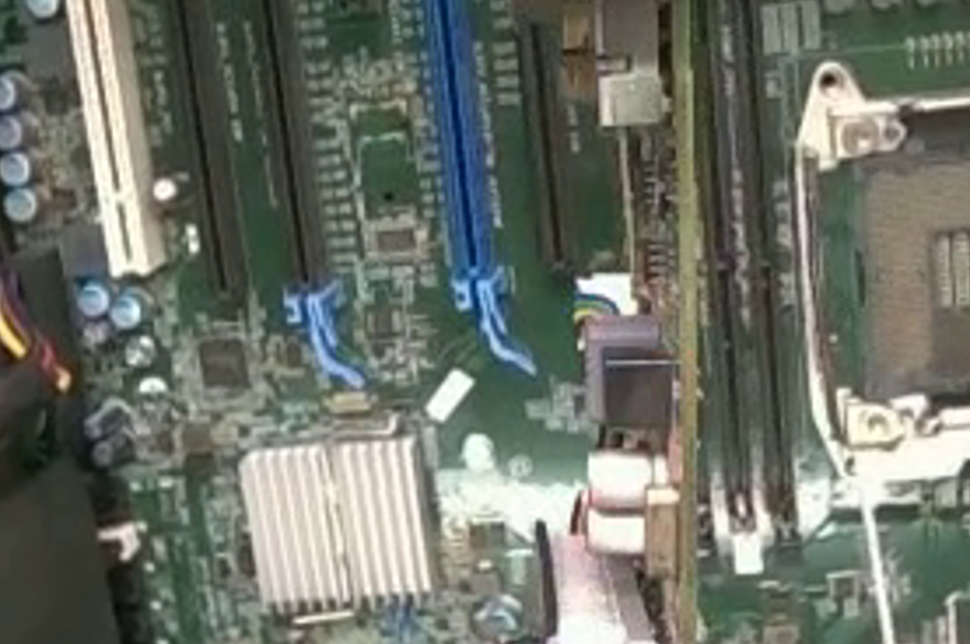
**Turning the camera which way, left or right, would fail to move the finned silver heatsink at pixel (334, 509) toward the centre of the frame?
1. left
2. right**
2

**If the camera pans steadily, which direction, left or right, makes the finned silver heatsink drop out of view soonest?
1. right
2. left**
1

